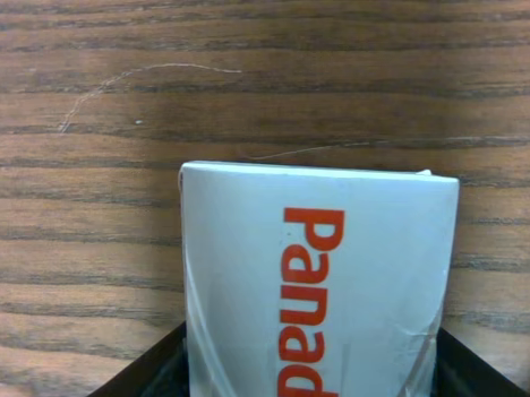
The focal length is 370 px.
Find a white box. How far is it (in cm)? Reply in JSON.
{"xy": [275, 215], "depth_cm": 6.4}
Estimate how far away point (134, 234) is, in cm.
10.2
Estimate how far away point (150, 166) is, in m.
0.098
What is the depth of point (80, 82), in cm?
9.6
